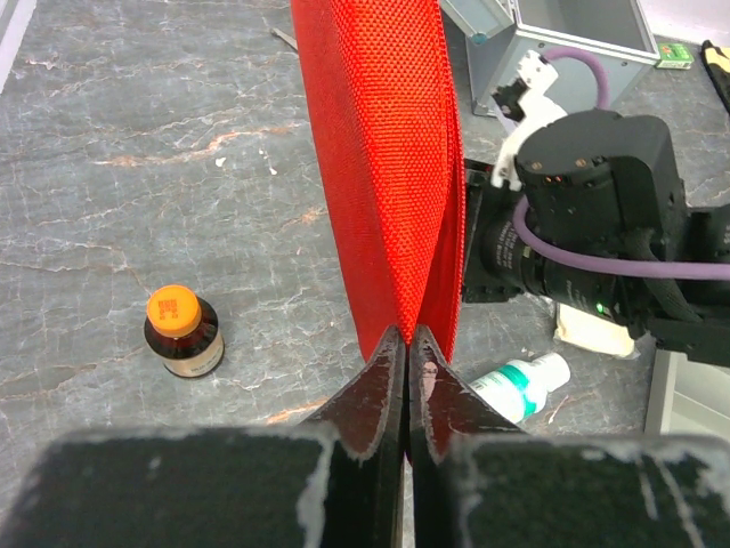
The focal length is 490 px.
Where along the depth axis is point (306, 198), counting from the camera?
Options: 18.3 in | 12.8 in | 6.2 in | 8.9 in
18.3 in
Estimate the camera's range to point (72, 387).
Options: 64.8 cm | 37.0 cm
37.0 cm
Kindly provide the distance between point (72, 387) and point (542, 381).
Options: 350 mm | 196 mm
350 mm
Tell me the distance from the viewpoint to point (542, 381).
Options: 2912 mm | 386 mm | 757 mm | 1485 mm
386 mm
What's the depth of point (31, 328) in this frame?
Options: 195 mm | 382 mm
382 mm
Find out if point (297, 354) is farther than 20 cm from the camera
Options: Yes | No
Yes
